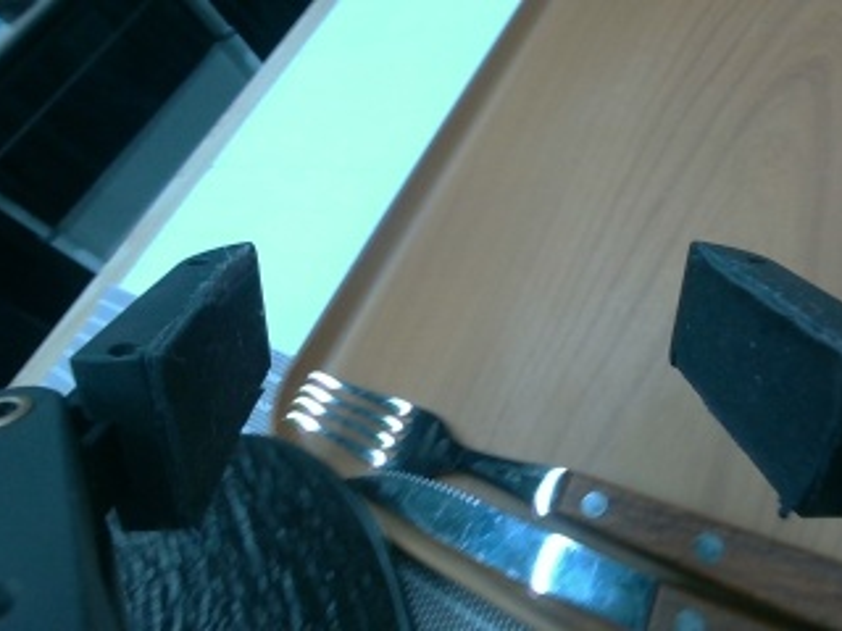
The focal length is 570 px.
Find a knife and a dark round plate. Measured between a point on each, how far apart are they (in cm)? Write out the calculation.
Knife: at (564, 571), depth ≈ 14.5 cm
Dark round plate: at (280, 566), depth ≈ 18.2 cm
Offset across the image ≈ 8.4 cm
Depth offset = 18.2 - 14.5 = 3.7 cm
Total distance = √(offset across the image² + depth offset²) = √(8.4² + 3.7²) = 9.2 cm
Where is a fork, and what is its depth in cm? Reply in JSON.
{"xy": [398, 437], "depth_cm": 19.6}
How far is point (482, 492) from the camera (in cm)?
17.1
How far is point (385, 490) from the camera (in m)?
0.185
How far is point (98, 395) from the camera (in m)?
0.070
